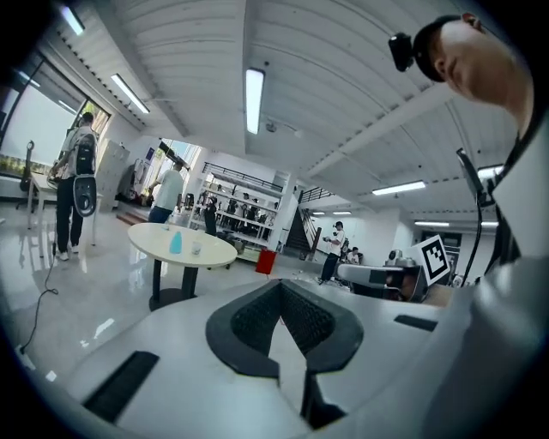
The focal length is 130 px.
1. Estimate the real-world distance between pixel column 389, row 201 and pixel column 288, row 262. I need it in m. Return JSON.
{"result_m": 3.80}
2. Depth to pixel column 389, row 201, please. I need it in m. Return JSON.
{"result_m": 3.43}
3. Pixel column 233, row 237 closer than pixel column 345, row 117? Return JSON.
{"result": false}
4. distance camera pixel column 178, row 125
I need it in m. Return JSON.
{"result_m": 2.42}
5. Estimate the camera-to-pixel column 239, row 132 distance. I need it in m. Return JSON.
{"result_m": 2.57}
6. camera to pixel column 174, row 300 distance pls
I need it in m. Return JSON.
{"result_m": 1.03}
